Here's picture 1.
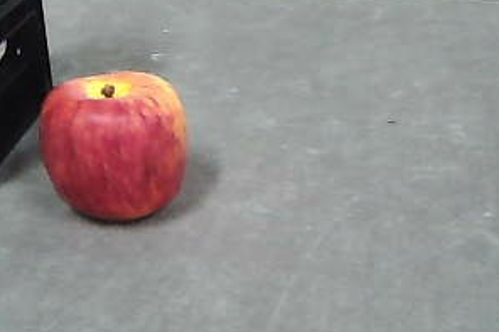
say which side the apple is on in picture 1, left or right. left
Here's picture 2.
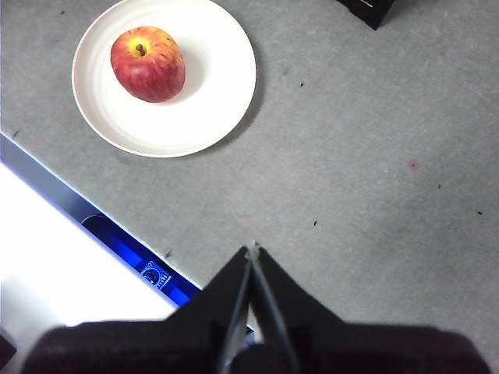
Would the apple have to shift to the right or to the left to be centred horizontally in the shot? right
